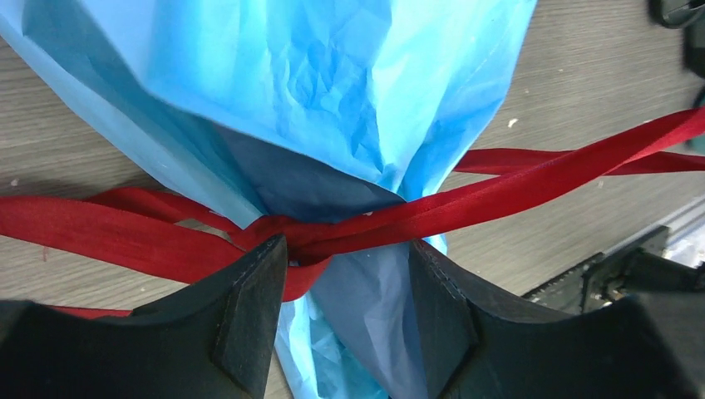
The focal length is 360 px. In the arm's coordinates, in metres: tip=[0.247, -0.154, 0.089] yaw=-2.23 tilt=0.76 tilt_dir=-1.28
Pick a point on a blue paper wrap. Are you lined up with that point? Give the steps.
Blue paper wrap: pixel (299, 108)
Going straight down, the gripper lands at: (344, 244)
Error right in the image ≈ -0.017 m
Error up in the image ≈ 0.055 m
Image right, in the arm's axes = (cos(yaw), sin(yaw)) = (cos(-2.23), sin(-2.23)) = (-0.612, -0.790)
Image up, in the arm's axes = (-sin(yaw), cos(yaw)) = (0.790, -0.612)
Move = error right · image right + error up · image up = -0.017 · (-0.612, -0.790) + 0.055 · (0.790, -0.612) = (0.054, -0.020) m
New position = tip + move = (0.247, -0.154) + (0.054, -0.020) = (0.301, -0.174) m
Distance to move = √(0.054² + (-0.020)²) = 0.058 m
Lined up (within 0.02 m)? 0.058 ≥ 0.02, so no
